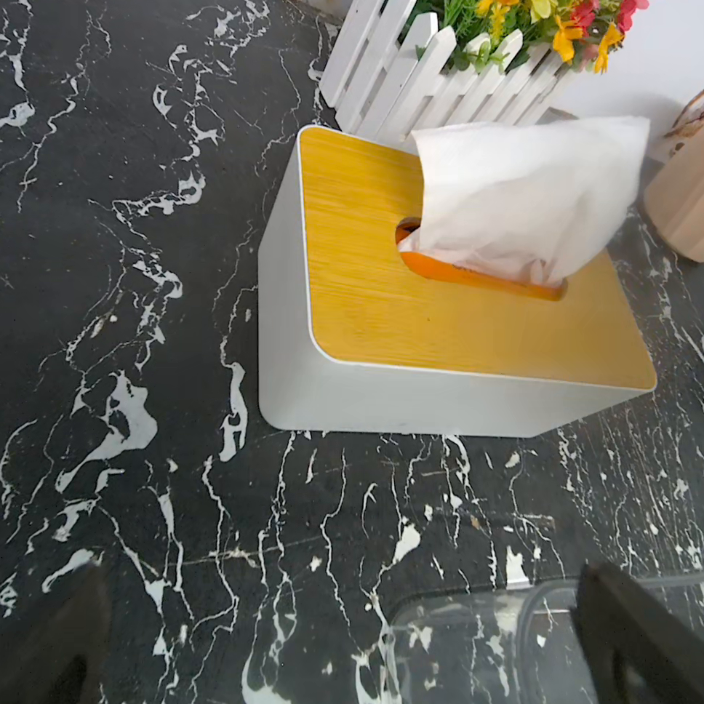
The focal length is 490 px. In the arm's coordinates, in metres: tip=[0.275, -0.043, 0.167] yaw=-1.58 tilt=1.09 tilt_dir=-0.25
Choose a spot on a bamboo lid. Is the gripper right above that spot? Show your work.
Bamboo lid: at (422, 318)
Going straight down, the gripper lands at: (203, 621)
Gap right in the picture ≈ 0.064 m
Gap up in the picture ≈ 0.110 m
Picture right, in the arm's axes = (cos(yaw), sin(yaw)) = (cos(-1.58), sin(-1.58)) = (-0.009, -1.000)
Picture up, in the arm's axes = (-sin(yaw), cos(yaw)) = (1.000, -0.009)
Move = gap right × picture right + gap up × picture up = 0.064 × (-0.009, -1.000) + 0.110 × (1.000, -0.009) = (0.109, -0.065) m
Goal = tip + move = (0.275, -0.043) + (0.109, -0.065) = (0.384, -0.108) m
Distance to move = √(0.109² + (-0.065)²) = 0.127 m
Lined up (within 0.02 m)? 0.127 ≥ 0.02, so no
